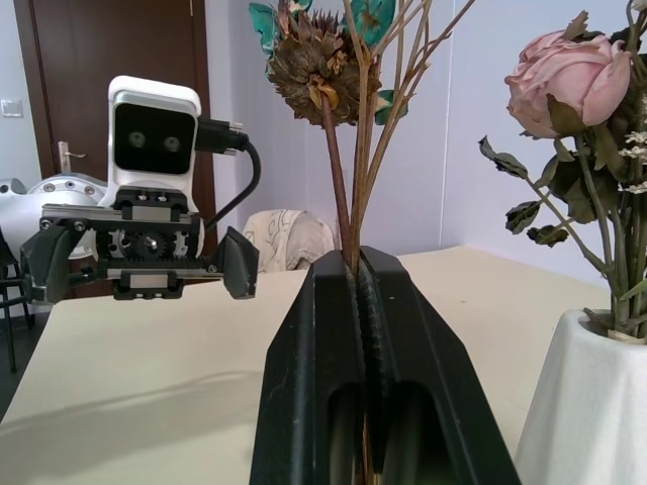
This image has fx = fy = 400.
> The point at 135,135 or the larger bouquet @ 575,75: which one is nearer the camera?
the larger bouquet @ 575,75
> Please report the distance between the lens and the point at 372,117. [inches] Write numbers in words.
four inches
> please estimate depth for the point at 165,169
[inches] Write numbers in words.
nine inches
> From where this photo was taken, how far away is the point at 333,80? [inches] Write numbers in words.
four inches
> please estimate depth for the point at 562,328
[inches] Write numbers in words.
seven inches
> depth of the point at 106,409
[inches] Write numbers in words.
fourteen inches
